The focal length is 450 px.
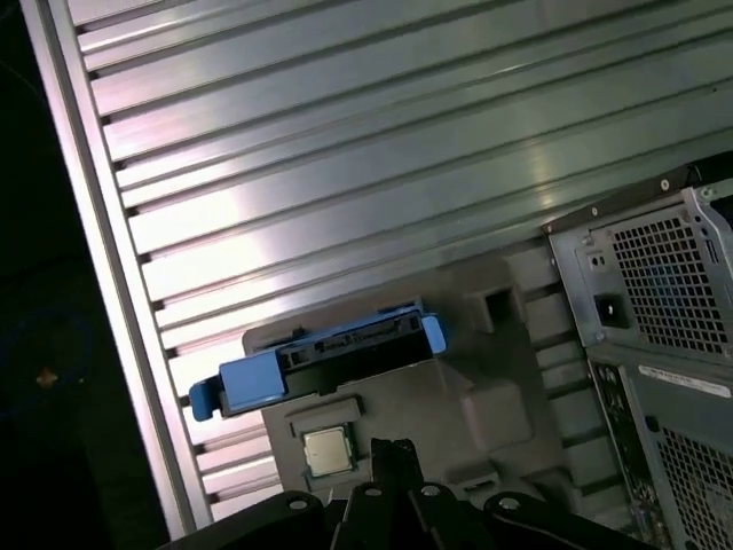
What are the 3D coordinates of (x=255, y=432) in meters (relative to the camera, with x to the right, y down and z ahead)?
(-0.088, 0.121, 0.359)

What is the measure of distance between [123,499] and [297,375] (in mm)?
1269

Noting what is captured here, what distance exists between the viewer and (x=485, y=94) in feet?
1.212

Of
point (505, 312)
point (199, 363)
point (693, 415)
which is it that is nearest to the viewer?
point (693, 415)

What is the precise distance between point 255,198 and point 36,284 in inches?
45.09

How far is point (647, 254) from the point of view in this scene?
10.38 inches

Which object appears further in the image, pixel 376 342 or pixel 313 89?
pixel 313 89

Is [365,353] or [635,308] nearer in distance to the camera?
[365,353]

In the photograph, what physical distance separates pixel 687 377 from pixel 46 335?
1401 mm

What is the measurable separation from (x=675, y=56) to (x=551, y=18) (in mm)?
107

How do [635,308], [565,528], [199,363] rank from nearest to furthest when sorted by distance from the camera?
1. [565,528]
2. [635,308]
3. [199,363]

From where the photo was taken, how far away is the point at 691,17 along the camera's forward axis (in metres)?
0.372

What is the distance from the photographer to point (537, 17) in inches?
14.63

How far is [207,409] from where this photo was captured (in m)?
0.198

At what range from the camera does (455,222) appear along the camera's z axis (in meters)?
0.366

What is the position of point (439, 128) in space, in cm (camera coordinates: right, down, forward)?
(5.9, -12.3, 36.8)

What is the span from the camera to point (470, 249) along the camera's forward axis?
36.4cm

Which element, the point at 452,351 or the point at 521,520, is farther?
the point at 452,351

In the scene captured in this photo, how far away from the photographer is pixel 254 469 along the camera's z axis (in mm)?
358

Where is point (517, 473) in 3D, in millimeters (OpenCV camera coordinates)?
(117, 150, 350)

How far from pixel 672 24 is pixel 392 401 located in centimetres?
38.6

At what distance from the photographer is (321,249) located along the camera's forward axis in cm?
36.5

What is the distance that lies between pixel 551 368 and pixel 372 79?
0.902ft
